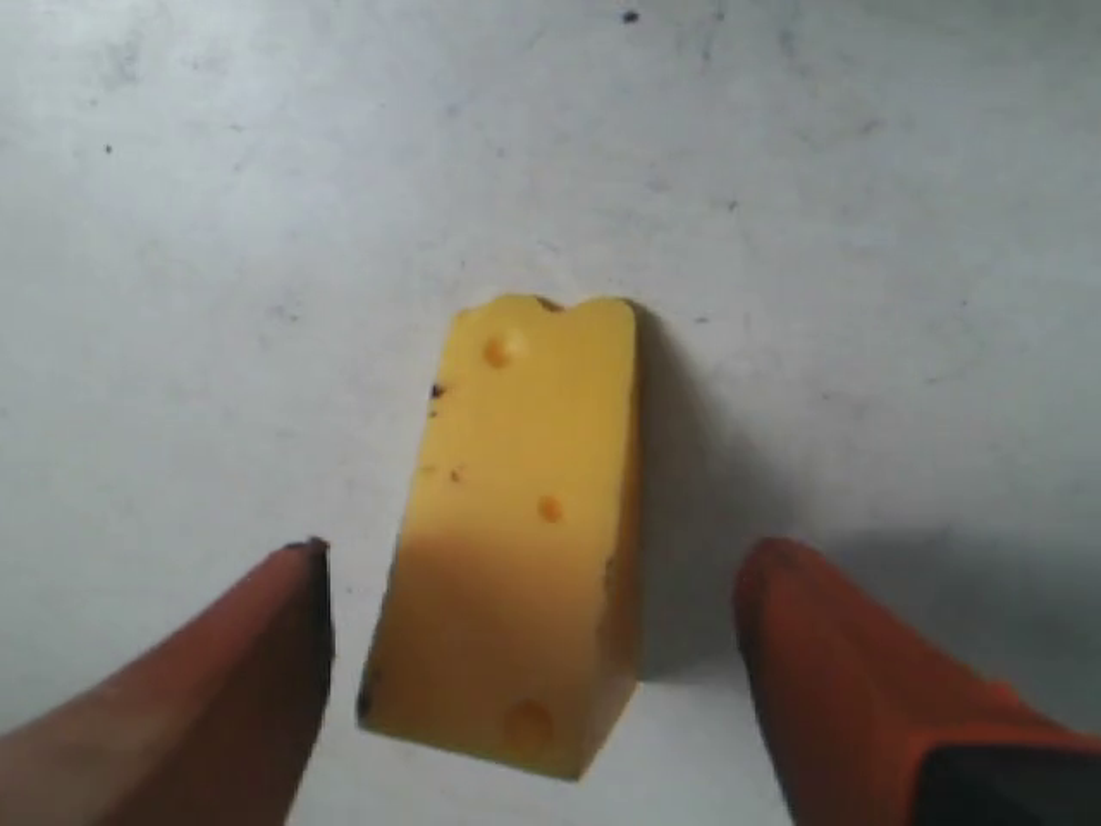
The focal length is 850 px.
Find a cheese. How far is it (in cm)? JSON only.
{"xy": [503, 658], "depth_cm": 11.2}
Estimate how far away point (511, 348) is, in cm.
13.3
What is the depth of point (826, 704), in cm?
9.3
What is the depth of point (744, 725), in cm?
15.7
